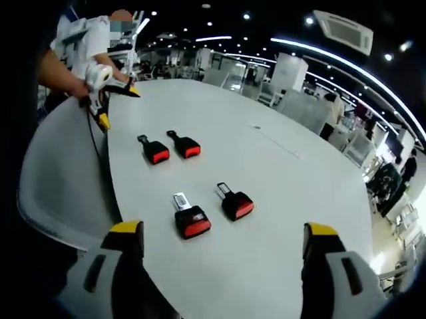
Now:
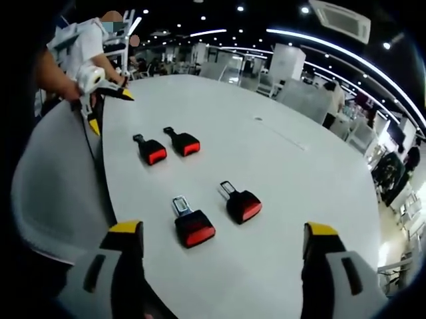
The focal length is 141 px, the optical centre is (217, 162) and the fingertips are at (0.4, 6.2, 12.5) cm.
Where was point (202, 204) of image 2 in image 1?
[199, 201]
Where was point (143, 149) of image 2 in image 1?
[147, 149]
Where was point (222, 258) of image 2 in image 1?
[216, 251]
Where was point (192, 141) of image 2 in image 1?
[193, 145]
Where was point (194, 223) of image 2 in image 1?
[192, 217]
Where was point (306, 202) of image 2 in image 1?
[298, 206]
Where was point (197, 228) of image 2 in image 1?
[194, 221]
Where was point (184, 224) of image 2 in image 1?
[182, 218]
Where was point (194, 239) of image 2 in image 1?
[192, 231]
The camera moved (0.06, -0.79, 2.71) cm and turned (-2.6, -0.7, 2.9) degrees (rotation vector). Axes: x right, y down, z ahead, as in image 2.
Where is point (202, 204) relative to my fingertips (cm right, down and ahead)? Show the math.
Same point in image 1: (199, 201)
Lens distortion: small
With the camera's turn undone = (199, 201) rotated by (2.6, 0.7, -2.9) degrees = (203, 195)
Disparity in y = 195 − 204 = -9 px, too small to triangulate
Depth ≈ 24.0 cm
Right of the camera ≈ -2.7 cm
Down from the camera ≈ 7.4 cm
Offset = (right, down, depth) − fingertips = (-2.7, 7.4, 24.0) − (0.4, 6.2, 12.5) = (-3.1, 1.2, 11.5) cm
Between the fingers? no
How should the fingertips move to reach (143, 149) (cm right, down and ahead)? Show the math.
Same point in image 1: (147, 149)
Lens distortion: small
With the camera's turn undone = (147, 149) rotated by (2.6, 0.7, -2.9) degrees = (148, 146)
Disparity in x = 148 − 143 = 5 px, too small to triangulate
Depth ≈ 29.2 cm
Right of the camera ≈ -17.0 cm
Down from the camera ≈ -3.1 cm
Offset = (right, down, depth) − fingertips = (-17.0, -3.1, 29.2) − (0.4, 6.2, 12.5) = (-17.4, -9.3, 16.7) cm
Between the fingers? no
